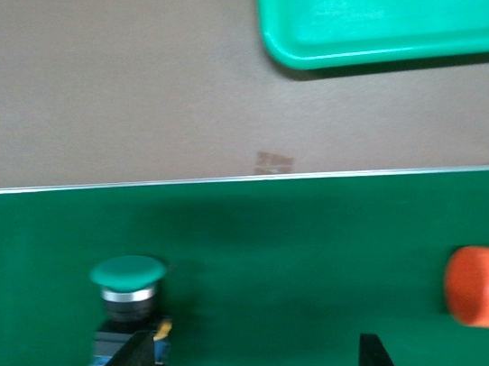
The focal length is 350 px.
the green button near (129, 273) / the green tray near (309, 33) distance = 21.0 cm.
